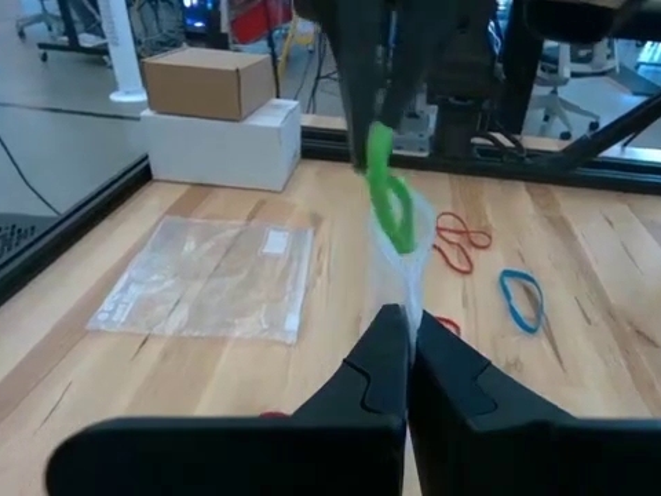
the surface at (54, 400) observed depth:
11 in.
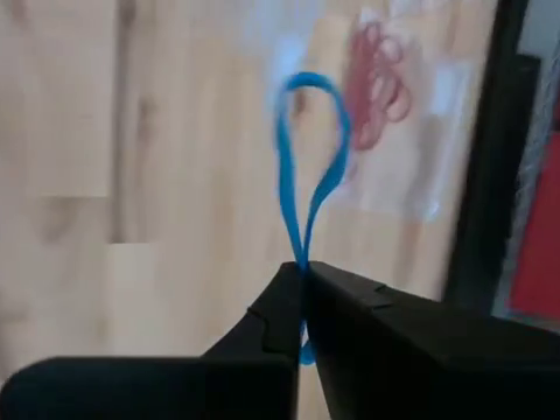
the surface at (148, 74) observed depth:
9 in.
